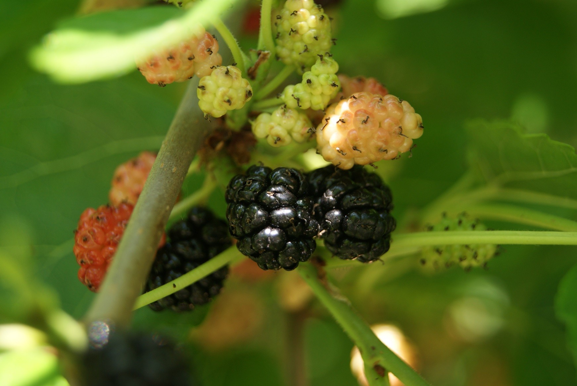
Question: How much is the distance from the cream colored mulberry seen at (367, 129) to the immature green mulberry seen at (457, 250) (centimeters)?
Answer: 2.8 centimetres.

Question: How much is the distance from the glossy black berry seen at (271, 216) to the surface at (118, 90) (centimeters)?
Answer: 6.8 centimetres.

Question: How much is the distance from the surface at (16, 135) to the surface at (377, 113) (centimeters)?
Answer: 7.6 centimetres.

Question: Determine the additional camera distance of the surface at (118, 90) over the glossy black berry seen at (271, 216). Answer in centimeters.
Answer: 5.4 centimetres.

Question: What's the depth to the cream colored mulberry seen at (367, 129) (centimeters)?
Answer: 12.0 centimetres.

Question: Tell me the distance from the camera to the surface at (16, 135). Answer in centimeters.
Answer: 16.1 centimetres.

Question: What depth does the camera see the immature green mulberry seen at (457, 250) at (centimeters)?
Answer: 13.5 centimetres.

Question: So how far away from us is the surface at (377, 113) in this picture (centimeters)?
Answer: 12.2 centimetres.

